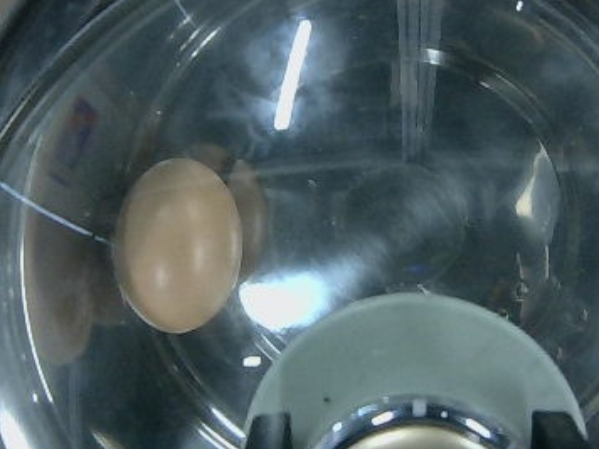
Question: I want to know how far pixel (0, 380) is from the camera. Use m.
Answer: 0.219 metres

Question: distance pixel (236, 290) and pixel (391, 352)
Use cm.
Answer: 13.2 centimetres

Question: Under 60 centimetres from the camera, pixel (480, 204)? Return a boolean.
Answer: True

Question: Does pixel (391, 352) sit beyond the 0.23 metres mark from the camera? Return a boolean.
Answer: False

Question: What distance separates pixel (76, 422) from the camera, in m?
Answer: 0.234 metres

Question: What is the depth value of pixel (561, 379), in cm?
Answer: 15.2 centimetres

